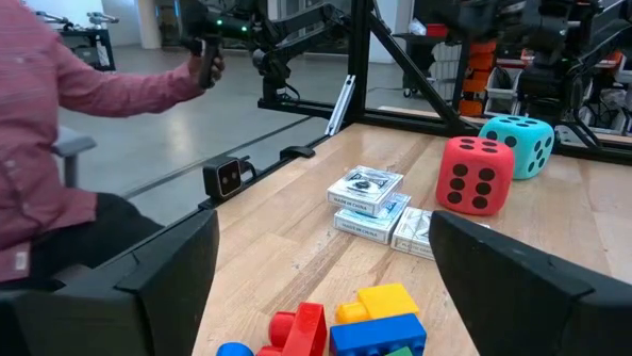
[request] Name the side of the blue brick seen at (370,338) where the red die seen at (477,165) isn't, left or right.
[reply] left
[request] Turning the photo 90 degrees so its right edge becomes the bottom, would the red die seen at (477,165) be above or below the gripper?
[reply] below
